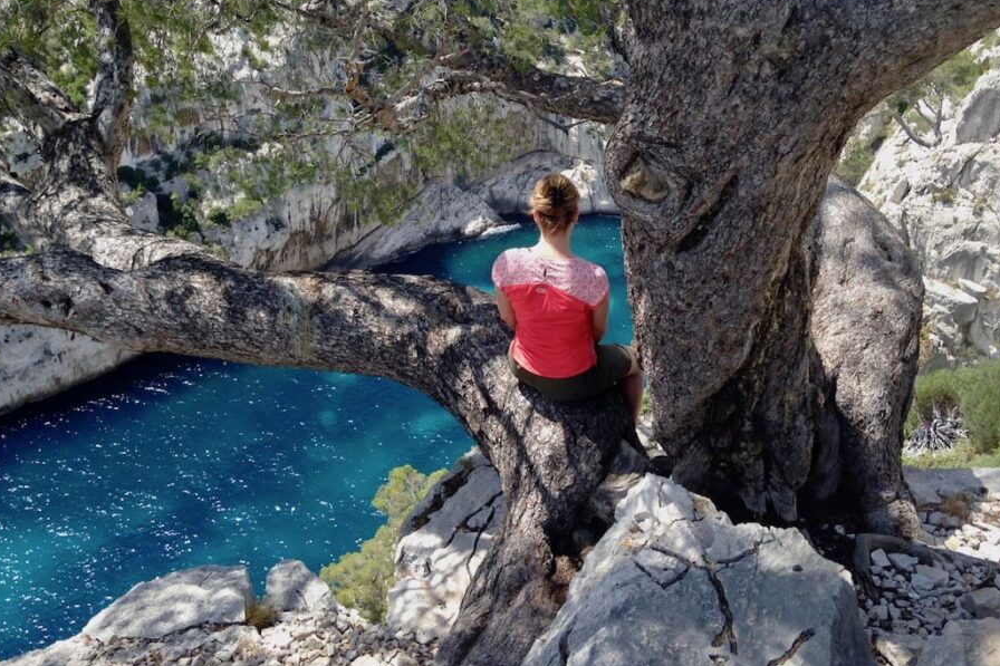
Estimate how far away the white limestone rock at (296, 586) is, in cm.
394.3
